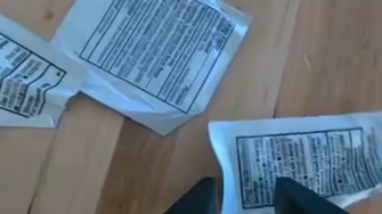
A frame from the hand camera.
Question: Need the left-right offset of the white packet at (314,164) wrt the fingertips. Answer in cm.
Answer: 2 cm to the right

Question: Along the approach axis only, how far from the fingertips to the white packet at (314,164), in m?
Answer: 0.01 m

